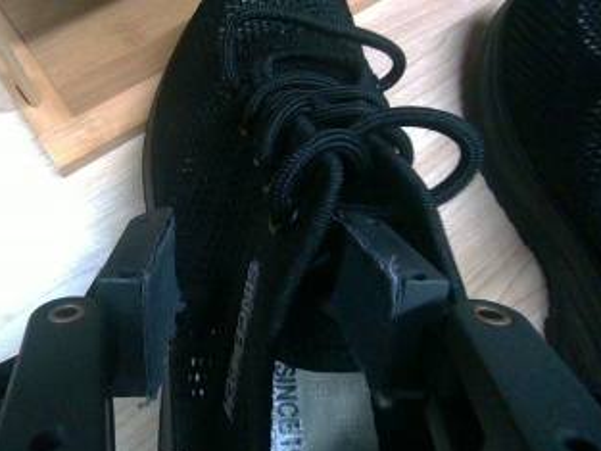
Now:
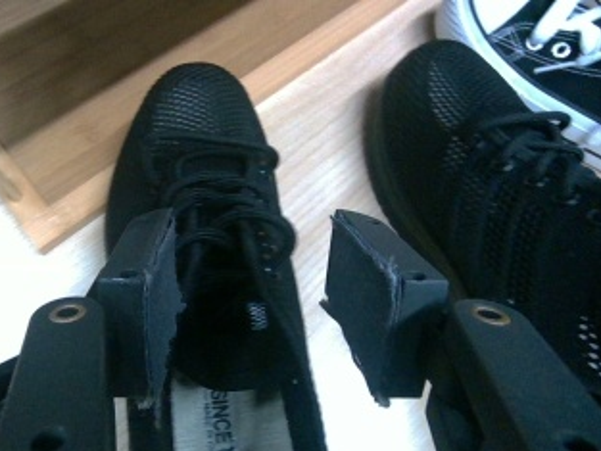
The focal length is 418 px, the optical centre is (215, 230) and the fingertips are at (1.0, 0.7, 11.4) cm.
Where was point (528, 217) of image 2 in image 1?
out of view
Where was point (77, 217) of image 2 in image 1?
[110, 134]
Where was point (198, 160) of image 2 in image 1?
[294, 60]
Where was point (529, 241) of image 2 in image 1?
out of view
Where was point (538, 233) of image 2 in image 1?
out of view
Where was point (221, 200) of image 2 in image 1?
[334, 110]
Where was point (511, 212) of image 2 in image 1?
out of view
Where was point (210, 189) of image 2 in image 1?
[316, 94]
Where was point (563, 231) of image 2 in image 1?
out of view
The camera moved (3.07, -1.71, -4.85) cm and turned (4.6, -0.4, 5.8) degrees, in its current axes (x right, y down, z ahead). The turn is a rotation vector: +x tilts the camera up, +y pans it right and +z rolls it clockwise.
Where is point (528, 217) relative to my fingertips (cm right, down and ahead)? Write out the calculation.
Match in image 1: out of view, so can't triangulate
Estimated depth ~ 18.1 cm
Right of the camera ~ 13.7 cm
Down from the camera ~ -0.6 cm
From the fingertips = (right, down, depth) - fingertips = (13.7, -0.6, 18.1) - (1.0, 0.7, 11.4) = (12.7, -1.3, 6.7) cm
Is that point where the fingertips would close? no
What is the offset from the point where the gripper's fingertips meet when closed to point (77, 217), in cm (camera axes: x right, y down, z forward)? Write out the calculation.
Match in image 1: (110, 134)
Lens distortion: small
Corrected for the turn = (110, 134) rotated by (-4.6, 0.4, -5.8) degrees = (107, 180)
Shift in y = 180 - 217 = -37 px
Pixels from centre = 180 - 230 = -50 px
Depth = (focal length * move down - pixels from centre * move ahead) / shift = (418 * (-1.71) - (-50) * (-4.85)) / (-37) = (-714.78 - 242.5) / (-37) = -957.28 / (-37) = 25.9 cm
Right of the camera = (x - centre x) * depth / focal length = (77 - 215) * 25.9 / 418 = -8.6 cm
Down from the camera = (y - centre y) * depth / focal length = (217 - 230) * 25.9 / 418 = -0.8 cm
From the fingertips = (right, down, depth) - fingertips = (-8.6, -0.8, 25.9) - (1.0, 0.7, 11.4) = (-9.6, -1.5, 14.5) cm
Is that point where the fingertips would close? no
